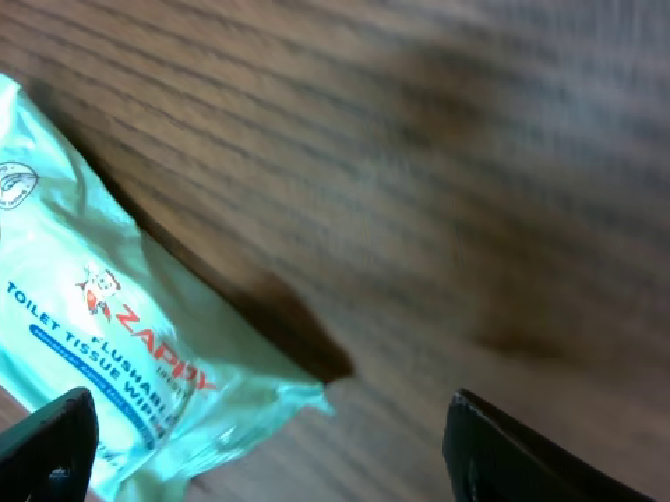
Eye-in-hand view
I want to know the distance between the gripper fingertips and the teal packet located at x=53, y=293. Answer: 6.6 cm
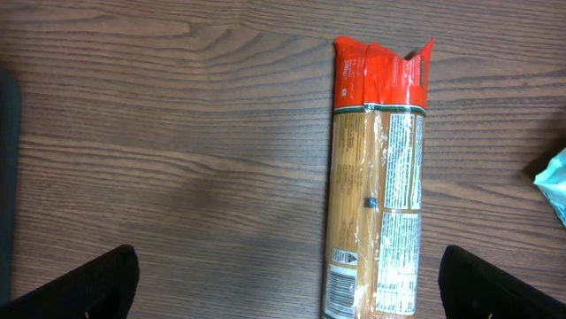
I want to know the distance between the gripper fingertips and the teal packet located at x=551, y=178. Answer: 29.2 cm
